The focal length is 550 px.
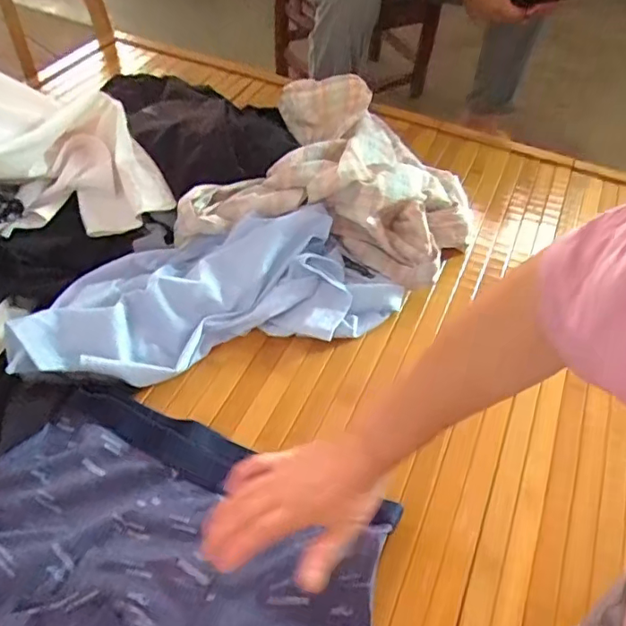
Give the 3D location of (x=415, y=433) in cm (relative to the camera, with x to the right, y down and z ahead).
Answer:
(8.1, 9.5, 43.0)

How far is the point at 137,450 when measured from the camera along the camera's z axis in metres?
0.551

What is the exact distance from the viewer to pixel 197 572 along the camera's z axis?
481mm

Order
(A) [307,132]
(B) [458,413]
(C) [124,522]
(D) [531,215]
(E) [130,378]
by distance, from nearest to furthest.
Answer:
(B) [458,413]
(C) [124,522]
(E) [130,378]
(A) [307,132]
(D) [531,215]

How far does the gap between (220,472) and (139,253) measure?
30.1 cm

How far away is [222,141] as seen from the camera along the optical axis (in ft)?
2.478

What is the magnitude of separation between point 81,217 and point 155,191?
9.6 centimetres

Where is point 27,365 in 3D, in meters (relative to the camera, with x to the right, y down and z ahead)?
(-0.290, 0.054, 0.580)

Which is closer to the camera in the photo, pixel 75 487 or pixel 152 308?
pixel 75 487

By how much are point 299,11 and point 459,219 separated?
0.839 meters

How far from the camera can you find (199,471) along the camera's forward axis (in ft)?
1.770

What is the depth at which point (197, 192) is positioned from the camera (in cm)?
67.4

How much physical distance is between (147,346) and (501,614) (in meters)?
0.442

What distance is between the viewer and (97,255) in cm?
68.0

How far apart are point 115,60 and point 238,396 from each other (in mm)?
816

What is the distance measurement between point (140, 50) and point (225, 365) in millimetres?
749

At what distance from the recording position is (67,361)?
590 millimetres

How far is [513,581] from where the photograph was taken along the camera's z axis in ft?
1.625

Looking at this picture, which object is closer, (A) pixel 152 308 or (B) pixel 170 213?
(A) pixel 152 308

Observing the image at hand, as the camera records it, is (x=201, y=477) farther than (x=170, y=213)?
No

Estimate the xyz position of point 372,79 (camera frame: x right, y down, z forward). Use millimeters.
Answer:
(186, -732, 1724)

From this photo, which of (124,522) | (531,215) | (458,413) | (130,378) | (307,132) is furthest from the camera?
(531,215)

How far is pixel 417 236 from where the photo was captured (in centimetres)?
68.8
